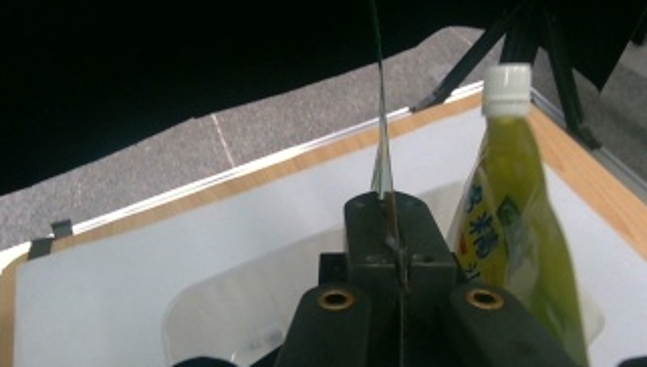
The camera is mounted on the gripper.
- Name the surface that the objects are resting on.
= A white tabletop with wood-coloured edges.
- What's the distance from my viewpoint to pixel x=113, y=35? Measure in cm. No need to be exact. Leave out the unit.
= 107
- Tell me if the green bottle at x=510, y=222 is nearer to the camera than 27 centimeters.
= yes
- Quick check: how far is the green bottle at x=510, y=222 from pixel x=434, y=59? Measure in cm. No need to be exact. Leave out the unit.
= 151
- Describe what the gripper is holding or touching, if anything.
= The gripper is holding something thin and partly see-through, seen edge-on.
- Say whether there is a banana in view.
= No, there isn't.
- Estimate how far from the lens pixel x=631, y=331 is. Measure in cm. No need to be exact. Leave out the unit.
= 31
